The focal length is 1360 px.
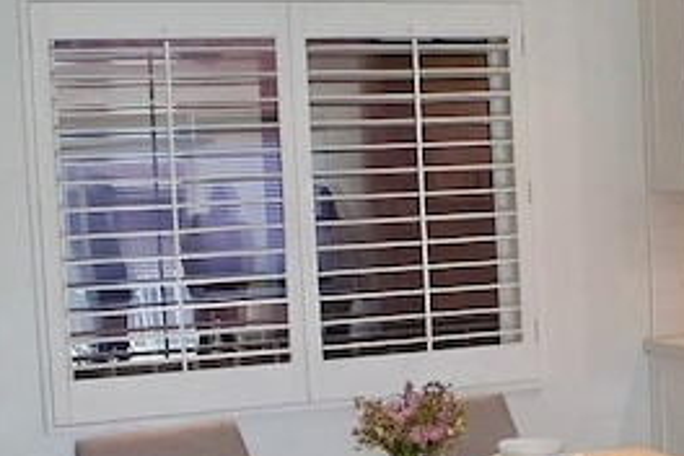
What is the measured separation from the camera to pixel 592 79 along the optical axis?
478 cm

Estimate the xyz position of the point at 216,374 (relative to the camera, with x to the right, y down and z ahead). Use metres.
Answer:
(-0.39, 0.46, 4.37)

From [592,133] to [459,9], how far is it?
25.7 inches

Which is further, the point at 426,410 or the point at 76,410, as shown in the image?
the point at 76,410

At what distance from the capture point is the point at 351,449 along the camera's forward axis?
4.54m

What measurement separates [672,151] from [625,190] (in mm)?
239

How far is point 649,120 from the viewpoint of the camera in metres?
4.81

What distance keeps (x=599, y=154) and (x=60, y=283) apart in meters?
1.89

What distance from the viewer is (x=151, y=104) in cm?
432

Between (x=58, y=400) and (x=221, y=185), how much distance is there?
829 mm

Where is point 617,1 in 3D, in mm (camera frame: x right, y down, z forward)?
(984, -812, 4806)

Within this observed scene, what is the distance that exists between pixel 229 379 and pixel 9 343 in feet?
2.20

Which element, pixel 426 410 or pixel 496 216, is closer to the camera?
pixel 426 410

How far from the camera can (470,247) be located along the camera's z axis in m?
4.62

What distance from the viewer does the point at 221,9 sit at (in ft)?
14.5

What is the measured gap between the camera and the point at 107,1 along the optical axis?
14.2ft

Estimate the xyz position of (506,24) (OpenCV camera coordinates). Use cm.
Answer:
(57, -70, 466)

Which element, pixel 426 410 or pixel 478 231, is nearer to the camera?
pixel 426 410

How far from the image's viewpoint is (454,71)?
15.1 feet

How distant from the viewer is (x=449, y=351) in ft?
15.1

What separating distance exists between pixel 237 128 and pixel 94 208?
507 millimetres
